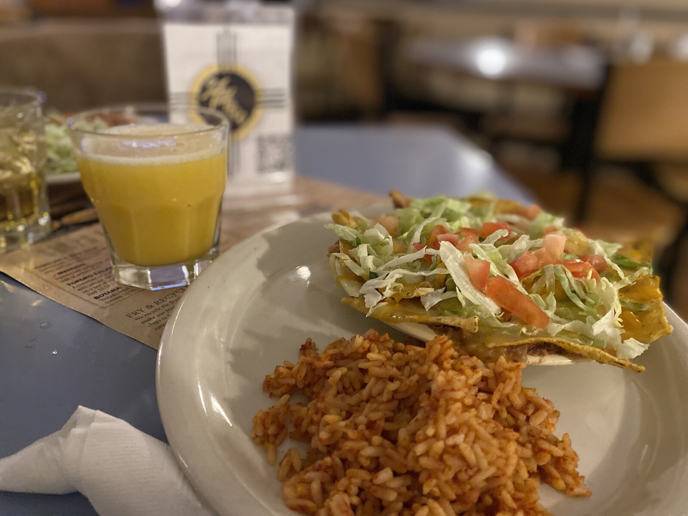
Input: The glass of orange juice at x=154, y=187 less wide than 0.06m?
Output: No
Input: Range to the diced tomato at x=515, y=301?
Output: 0.318m
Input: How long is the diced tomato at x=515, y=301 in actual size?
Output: 0.030m
